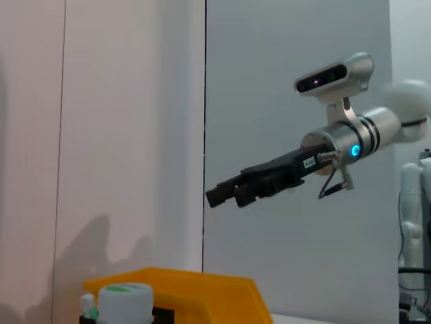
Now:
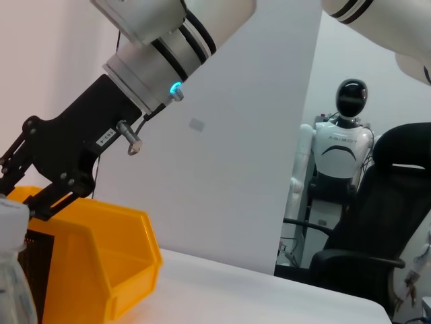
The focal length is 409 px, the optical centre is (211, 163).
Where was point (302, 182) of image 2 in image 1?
[419, 225]
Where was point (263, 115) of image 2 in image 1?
[352, 166]
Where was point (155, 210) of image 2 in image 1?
[262, 275]
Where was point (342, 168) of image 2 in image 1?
out of view
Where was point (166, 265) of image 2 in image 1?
out of view
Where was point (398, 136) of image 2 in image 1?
out of view
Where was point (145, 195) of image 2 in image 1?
[250, 262]
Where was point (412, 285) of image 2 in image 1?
out of view
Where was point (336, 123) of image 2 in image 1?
out of view
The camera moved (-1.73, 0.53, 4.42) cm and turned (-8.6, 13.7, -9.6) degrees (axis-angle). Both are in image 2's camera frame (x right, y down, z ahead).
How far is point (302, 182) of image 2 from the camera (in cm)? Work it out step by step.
Match in image 1: (419, 225)
Lens distortion: small
Corrected for the turn = (419, 225) rotated by (8.6, -13.7, 9.6) degrees = (299, 183)
Disparity in x = 299 − 302 = -3 px, too small to triangulate
Depth by eye ≈ 231.7 cm
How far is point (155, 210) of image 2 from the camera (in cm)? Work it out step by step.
Match in image 1: (262, 275)
Lens distortion: small
Corrected for the turn = (262, 275) rotated by (8.6, -13.7, 9.6) degrees = (150, 210)
Disparity in x = 150 − 155 = -5 px, too small to triangulate
Depth by eye ≈ 84.1 cm
